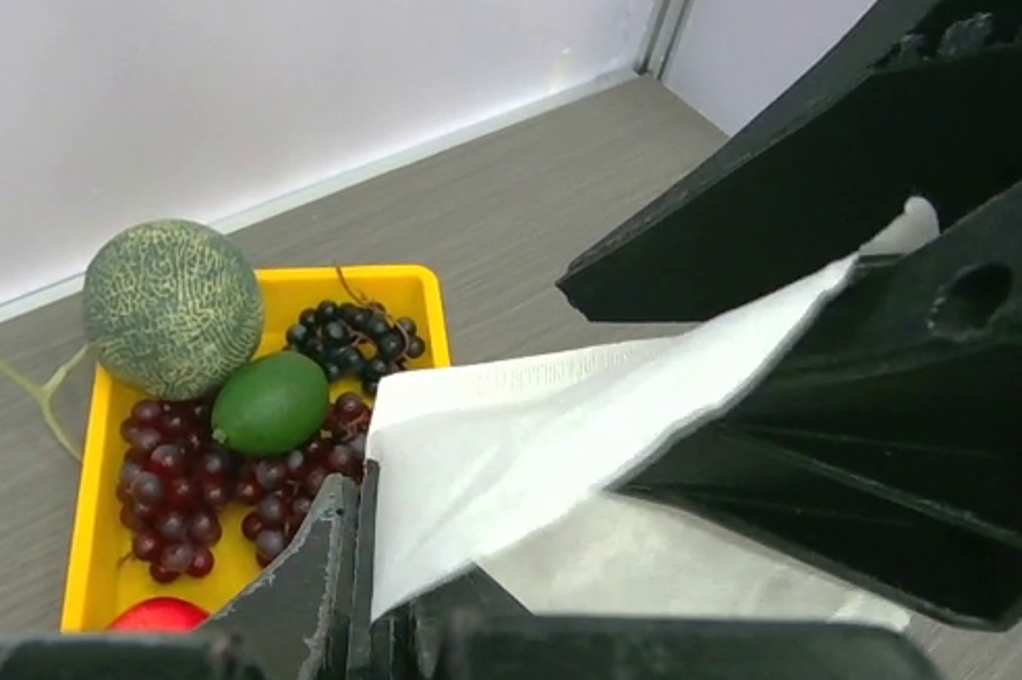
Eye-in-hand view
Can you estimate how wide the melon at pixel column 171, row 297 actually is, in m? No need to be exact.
0.11 meters

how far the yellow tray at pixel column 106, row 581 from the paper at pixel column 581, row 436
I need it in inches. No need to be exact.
18 inches

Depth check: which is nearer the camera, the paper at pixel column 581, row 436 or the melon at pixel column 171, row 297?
the paper

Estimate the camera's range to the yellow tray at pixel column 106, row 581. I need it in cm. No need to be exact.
51 centimeters

